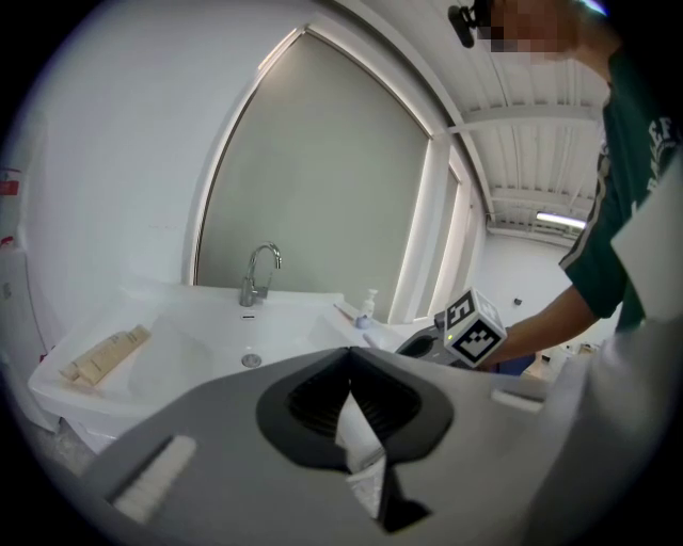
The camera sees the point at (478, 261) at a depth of 2967 mm.
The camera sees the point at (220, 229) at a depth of 606 mm.
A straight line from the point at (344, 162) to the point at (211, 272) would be 944 mm long.
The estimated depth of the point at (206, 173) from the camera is 466 mm.
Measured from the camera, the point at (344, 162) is 879 mm away.
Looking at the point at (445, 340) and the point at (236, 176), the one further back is the point at (236, 176).
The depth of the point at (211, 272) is 617 mm.
